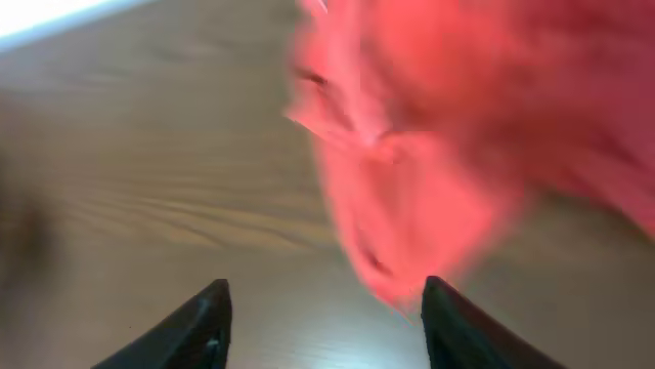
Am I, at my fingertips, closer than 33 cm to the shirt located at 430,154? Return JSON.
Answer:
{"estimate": true}
